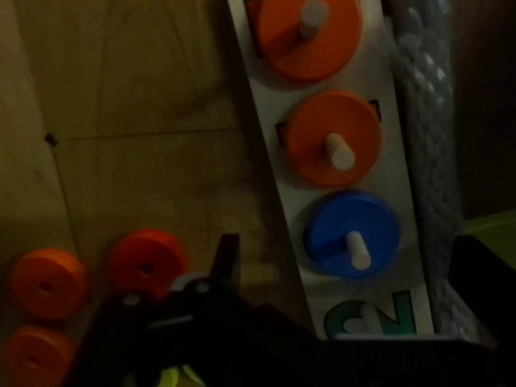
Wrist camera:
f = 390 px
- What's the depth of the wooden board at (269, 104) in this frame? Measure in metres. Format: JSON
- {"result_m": 0.154}
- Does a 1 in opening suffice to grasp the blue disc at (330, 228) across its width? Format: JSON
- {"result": false}
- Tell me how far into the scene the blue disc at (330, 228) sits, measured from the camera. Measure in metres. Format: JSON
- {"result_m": 0.158}
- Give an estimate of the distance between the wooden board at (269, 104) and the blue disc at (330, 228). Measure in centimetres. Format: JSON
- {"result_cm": 5.5}
